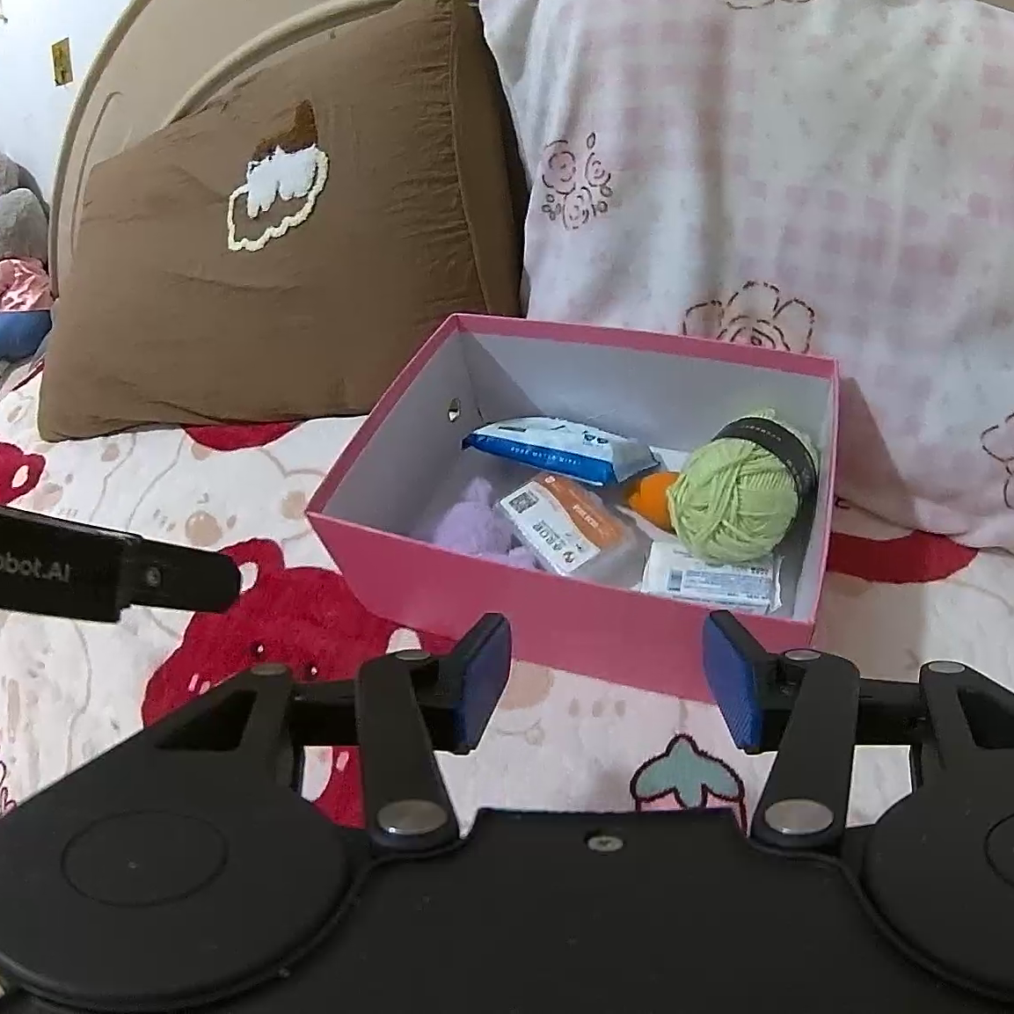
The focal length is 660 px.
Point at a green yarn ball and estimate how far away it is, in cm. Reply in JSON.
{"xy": [732, 503], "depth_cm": 37.7}
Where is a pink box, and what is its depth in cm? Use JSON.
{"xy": [653, 389], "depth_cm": 46.9}
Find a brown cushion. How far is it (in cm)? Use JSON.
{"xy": [200, 309], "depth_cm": 52.8}
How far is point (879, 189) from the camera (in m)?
0.358
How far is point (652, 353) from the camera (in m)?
0.446
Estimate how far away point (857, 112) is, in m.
0.340
